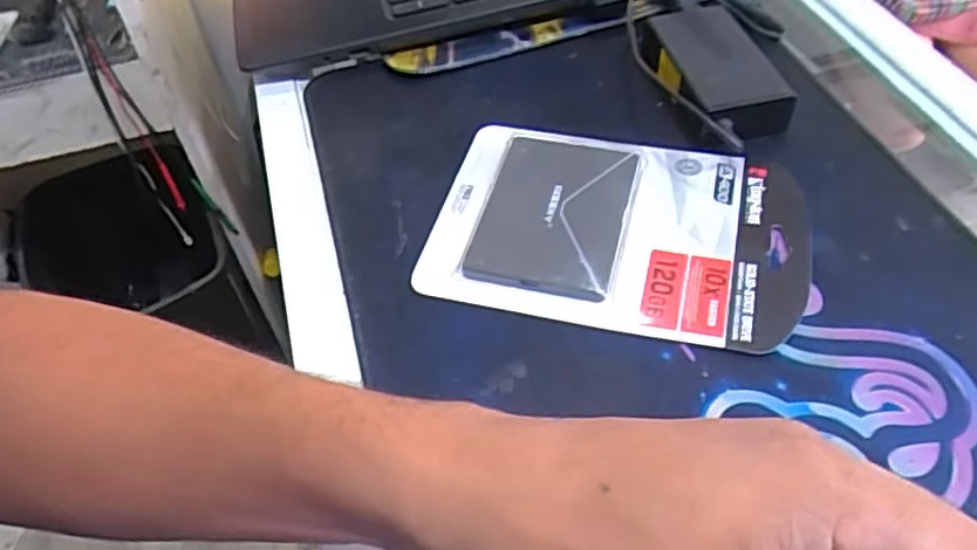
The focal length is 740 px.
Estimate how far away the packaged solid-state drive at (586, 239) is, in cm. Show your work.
Edge pixels: (439, 209), (811, 267)
Actual size ≈ 18.7 cm
Size in the image = √((811 − 439)² + (267 − 209)²) = 376 px
Depth = focal length × actual size ÷ size in the image = 740 × 18.7 ÷ 376 = 36.8 cm
